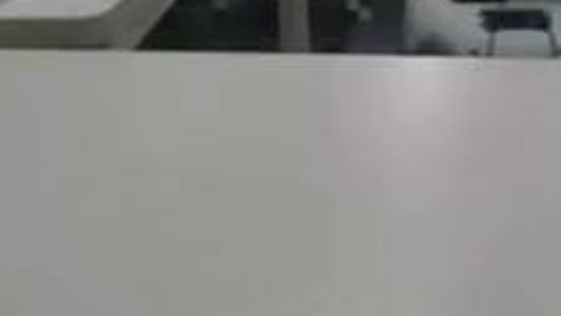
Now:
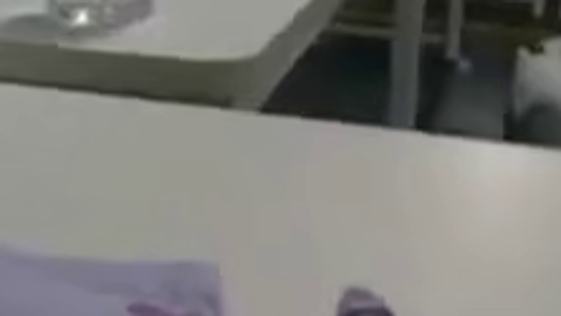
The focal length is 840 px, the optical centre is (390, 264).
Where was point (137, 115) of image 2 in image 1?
[19, 60]
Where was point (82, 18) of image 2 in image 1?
out of view
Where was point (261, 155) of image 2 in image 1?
[108, 78]
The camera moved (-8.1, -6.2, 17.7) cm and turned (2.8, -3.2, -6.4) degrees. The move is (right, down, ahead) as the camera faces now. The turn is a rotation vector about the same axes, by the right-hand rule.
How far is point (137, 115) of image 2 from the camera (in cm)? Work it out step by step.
Same point in image 1: (19, 60)
Lens distortion: small
With the camera's turn undone = (19, 60) rotated by (-2.8, 3.2, 6.4) degrees = (99, 71)
Disparity in y = 71 − 115 = -44 px
Pixels from centre = 71 − 264 = -193 px
Depth = (focal length × move down − pixels from centre × move ahead) / disparity = (840 × (-6.2) − (-193) × 17.7) / (-44) = (-5208 − (-3416.1)) / (-44) = -1791.9 / (-44) = 40.7 cm
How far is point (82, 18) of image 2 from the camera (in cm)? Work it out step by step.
Same point in image 1: out of view, so can't triangulate
Depth by eye ≈ 52.2 cm
